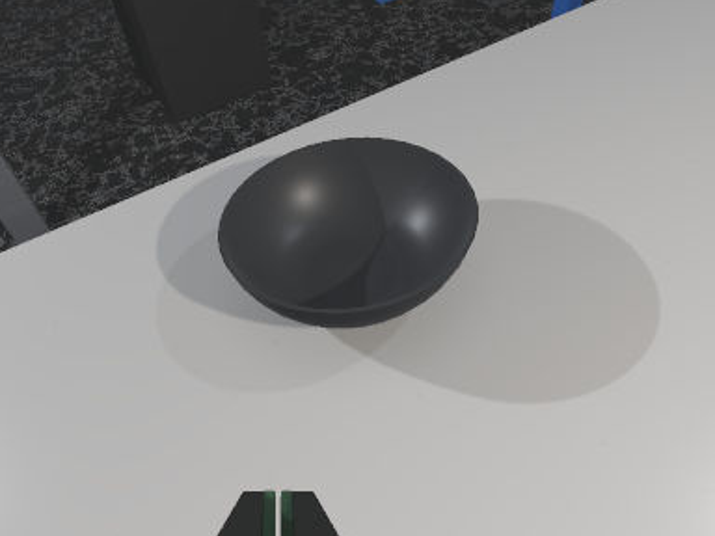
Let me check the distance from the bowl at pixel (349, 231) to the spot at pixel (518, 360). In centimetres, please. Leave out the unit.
15.4
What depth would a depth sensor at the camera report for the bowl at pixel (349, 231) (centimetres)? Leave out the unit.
43.6
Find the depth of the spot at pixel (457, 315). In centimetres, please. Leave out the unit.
38.1
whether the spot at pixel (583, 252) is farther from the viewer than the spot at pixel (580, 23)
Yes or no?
no
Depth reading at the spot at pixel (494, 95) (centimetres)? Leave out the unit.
55.1
